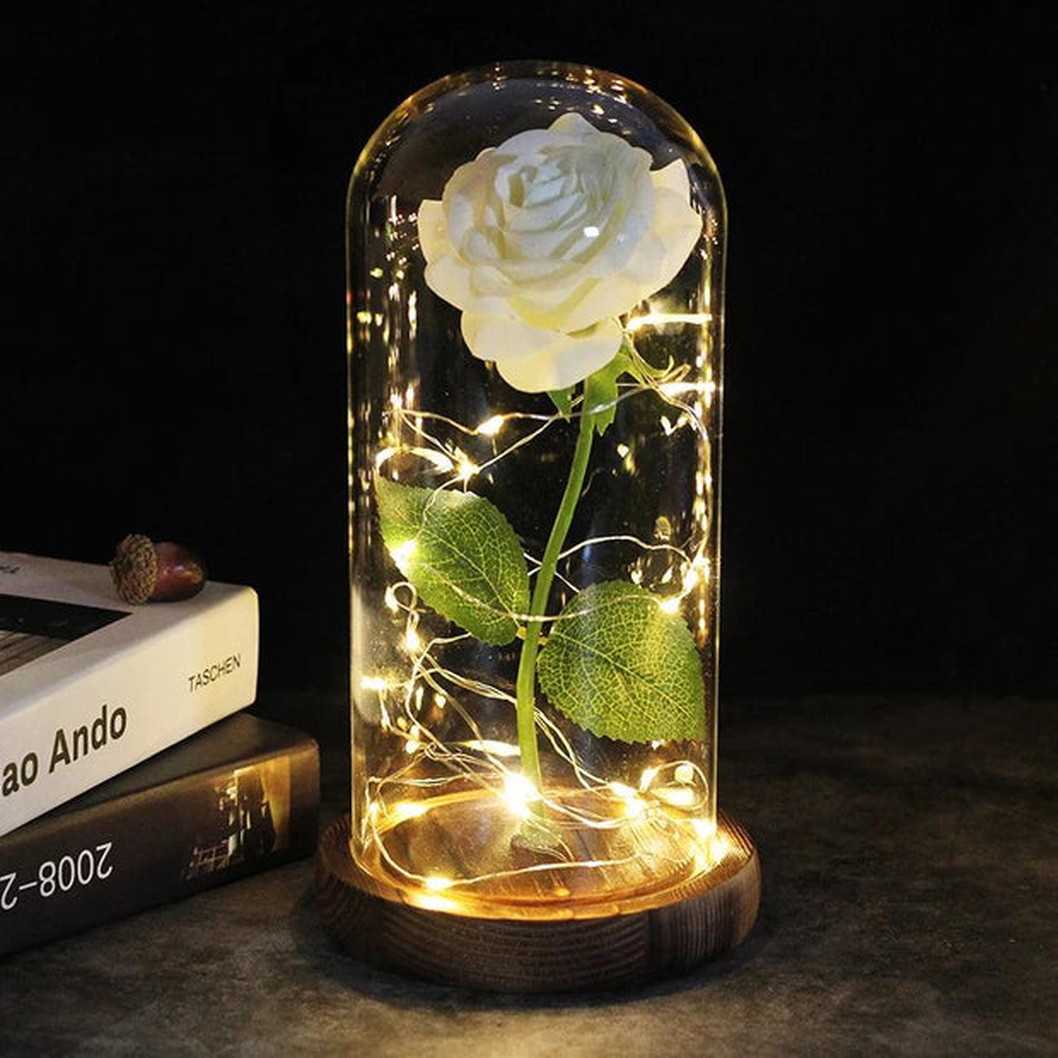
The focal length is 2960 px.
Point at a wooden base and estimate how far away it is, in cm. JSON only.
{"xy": [541, 941], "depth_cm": 73.9}
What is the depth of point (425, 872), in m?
0.780
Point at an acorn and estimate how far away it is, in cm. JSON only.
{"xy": [156, 570], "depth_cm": 84.9}
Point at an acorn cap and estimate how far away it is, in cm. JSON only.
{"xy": [135, 569], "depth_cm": 84.5}
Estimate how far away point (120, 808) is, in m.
0.792
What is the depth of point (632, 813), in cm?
81.3
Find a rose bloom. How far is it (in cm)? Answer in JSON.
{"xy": [555, 246], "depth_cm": 74.2}
